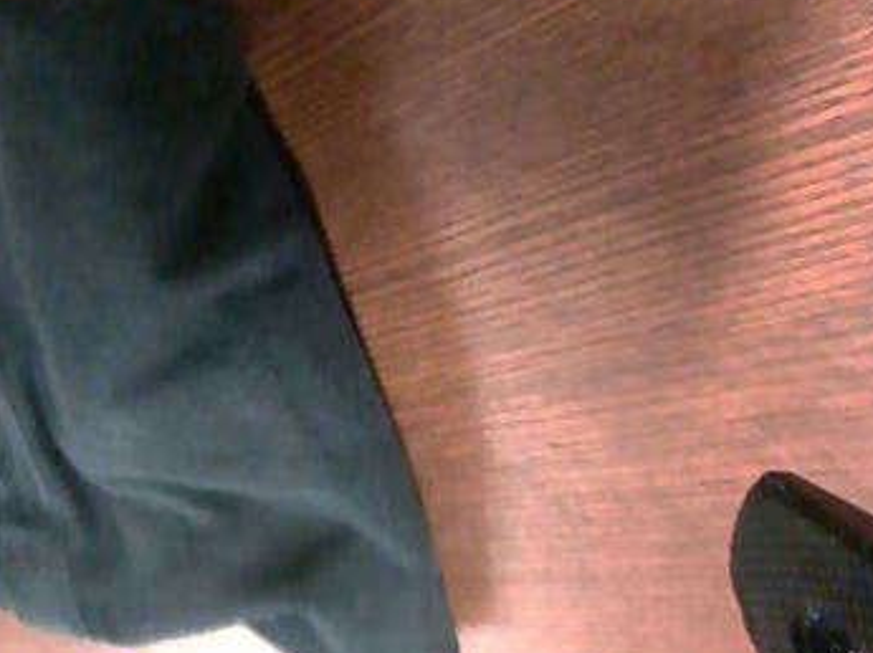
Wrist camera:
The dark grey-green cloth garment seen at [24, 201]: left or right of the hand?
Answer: left
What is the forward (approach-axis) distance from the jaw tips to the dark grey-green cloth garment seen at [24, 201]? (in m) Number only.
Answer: 0.070
